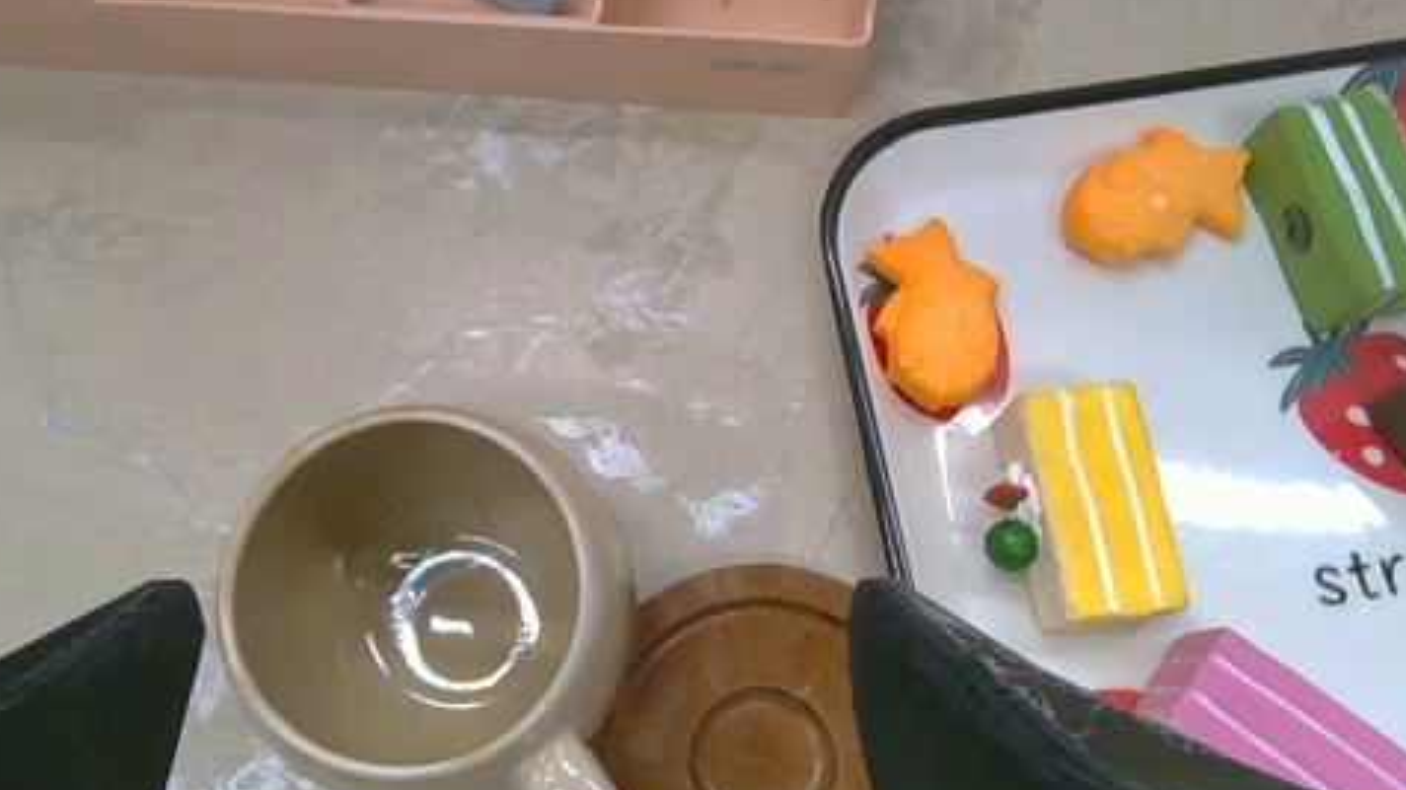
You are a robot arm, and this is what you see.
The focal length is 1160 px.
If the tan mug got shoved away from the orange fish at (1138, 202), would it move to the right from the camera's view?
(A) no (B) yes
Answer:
(A)
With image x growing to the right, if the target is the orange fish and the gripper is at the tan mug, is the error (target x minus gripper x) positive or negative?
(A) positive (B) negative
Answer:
(A)
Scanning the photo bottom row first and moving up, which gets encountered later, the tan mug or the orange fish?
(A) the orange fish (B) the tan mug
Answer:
(A)
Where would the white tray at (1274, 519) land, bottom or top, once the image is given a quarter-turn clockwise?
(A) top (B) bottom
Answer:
(B)
